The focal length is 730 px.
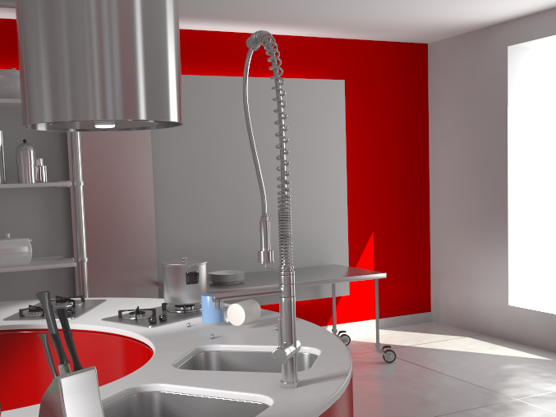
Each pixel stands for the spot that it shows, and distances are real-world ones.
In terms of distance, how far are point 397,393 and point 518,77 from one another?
288cm

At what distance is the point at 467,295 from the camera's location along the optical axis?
21.3 feet

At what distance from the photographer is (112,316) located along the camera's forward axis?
9.44 feet

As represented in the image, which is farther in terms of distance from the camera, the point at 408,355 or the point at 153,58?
the point at 408,355

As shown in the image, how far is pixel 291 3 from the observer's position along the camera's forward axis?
16.7 ft

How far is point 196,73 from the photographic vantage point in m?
5.83

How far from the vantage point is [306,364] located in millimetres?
2292

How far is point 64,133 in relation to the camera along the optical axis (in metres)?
5.08

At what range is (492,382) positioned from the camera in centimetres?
488

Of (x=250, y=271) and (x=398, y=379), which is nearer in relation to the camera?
(x=398, y=379)

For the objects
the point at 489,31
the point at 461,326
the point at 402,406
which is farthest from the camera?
the point at 461,326

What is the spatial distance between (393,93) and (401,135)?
38cm

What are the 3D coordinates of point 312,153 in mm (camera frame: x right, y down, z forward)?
(280, -450, 5977)

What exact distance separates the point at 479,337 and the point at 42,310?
428 cm

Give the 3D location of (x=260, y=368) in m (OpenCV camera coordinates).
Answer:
(-0.06, 0.52, 2.33)

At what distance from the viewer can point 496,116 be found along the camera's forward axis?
20.0ft

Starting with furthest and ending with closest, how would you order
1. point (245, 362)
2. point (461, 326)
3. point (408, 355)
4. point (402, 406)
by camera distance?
point (461, 326) > point (408, 355) > point (402, 406) > point (245, 362)

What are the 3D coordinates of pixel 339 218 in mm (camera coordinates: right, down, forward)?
(515, 88, 6111)

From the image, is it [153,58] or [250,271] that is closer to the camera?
[153,58]

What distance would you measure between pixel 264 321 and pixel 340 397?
92cm

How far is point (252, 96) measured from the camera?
5.72 m

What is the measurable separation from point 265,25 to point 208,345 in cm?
387

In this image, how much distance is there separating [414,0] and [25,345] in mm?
3601
